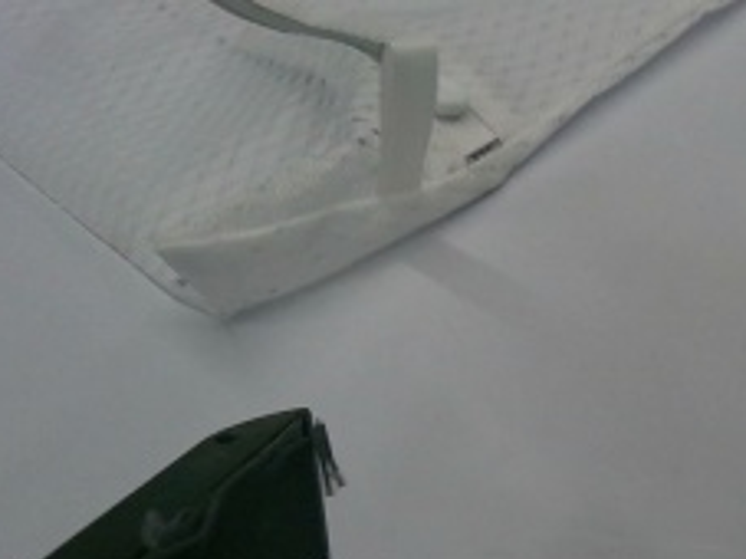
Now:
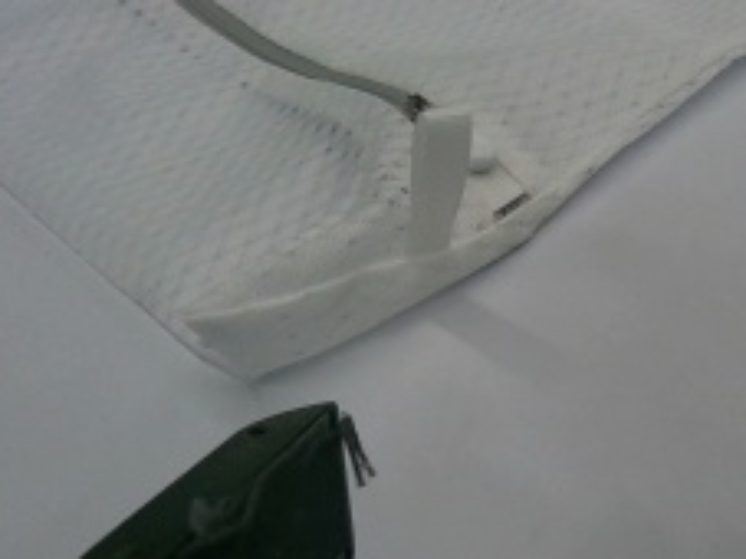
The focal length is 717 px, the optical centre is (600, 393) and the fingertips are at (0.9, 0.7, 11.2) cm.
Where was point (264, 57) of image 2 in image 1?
[241, 14]
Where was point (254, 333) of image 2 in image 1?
[227, 267]
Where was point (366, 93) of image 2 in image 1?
[340, 44]
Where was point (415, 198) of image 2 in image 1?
[385, 138]
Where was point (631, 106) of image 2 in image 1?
[603, 57]
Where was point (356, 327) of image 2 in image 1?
[329, 265]
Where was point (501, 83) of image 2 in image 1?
[474, 35]
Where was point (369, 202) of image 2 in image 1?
[341, 142]
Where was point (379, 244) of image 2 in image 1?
[351, 184]
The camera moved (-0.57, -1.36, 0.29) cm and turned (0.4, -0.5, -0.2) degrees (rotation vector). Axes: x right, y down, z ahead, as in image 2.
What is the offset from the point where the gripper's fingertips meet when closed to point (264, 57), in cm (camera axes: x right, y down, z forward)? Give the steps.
Same point in image 1: (241, 14)
Lens distortion: small
Corrected for the turn = (241, 14) rotated by (-0.4, 0.5, 0.2) degrees = (251, 21)
Parallax in y = 21 - 57 = -36 px
Pixels from centre = 21 - 393 = -372 px
Depth = (focal length · move down - pixels from centre · move ahead) / parallax = (717 · (-1.36) - (-372) · 0.29) / (-36) = (-975.12 - (-107.88)) / (-36) = -867.24 / (-36) = 24.1 cm
Right of the camera ≈ -11.4 cm
Down from the camera ≈ -11.4 cm
Offset = (right, down, depth) - fingertips = (-11.4, -11.4, 24.1) - (0.9, 0.7, 11.2) = (-12.3, -12.1, 12.9) cm
Is that point where the fingertips would close? no
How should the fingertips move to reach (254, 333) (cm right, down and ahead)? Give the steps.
Same point in image 1: (227, 267)
Lens distortion: small
Corrected for the turn = (227, 267) rotated by (-0.4, 0.5, 0.2) degrees = (236, 271)
Parallax in y = 271 - 333 = -62 px
Pixels from centre = 271 - 393 = -122 px
Depth = (focal length · move down - pixels from centre · move ahead) / parallax = (717 · (-1.36) - (-122) · 0.29) / (-62) = (-975.12 - (-35.38)) / (-62) = -939.74 / (-62) = 15.2 cm
Right of the camera = (x - centre x) · depth / focal length = (254 - 600) · 15.2 / 717 = -7.3 cm
Down from the camera = (y - centre y) · depth / focal length = (333 - 393) · 15.2 / 717 = -1.3 cm
Offset = (right, down, depth) - fingertips = (-7.3, -1.3, 15.2) - (0.9, 0.7, 11.2) = (-8.2, -2.0, 4.0) cm
Is that point where the fingertips would close? no
